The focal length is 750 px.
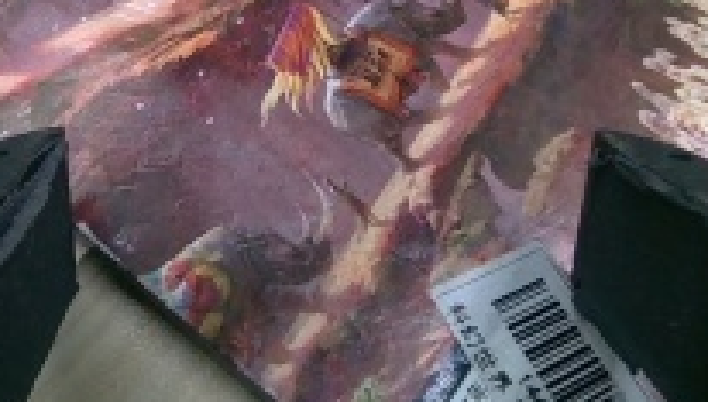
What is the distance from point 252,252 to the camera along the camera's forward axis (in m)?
0.109

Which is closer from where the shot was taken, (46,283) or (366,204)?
(46,283)

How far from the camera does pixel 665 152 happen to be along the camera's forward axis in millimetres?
91

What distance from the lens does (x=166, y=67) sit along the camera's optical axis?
12.0cm

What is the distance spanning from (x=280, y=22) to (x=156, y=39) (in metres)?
0.022

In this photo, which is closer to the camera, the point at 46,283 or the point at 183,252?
the point at 46,283

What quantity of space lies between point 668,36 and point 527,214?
0.046 metres

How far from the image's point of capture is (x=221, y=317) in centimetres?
10.4

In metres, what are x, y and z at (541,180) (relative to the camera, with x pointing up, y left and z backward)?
(0.003, -0.026, -0.108)

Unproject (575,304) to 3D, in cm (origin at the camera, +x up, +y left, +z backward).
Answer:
(-1.4, -2.9, -10.7)

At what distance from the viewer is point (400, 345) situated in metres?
0.108

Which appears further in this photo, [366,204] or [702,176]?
[366,204]

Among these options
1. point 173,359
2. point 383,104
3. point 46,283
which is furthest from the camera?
point 383,104

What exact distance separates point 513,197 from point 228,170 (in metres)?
0.042

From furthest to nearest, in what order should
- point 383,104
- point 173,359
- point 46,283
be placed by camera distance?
point 383,104 → point 173,359 → point 46,283

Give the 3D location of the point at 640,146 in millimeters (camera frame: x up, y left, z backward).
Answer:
(7, -34, -93)

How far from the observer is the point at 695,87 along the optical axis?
0.125 metres

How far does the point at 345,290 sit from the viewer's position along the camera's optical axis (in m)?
0.110

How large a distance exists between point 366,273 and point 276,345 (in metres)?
0.017

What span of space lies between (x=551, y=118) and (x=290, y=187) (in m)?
0.041

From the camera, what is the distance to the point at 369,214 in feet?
0.379

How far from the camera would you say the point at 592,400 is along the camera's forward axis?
0.360 feet
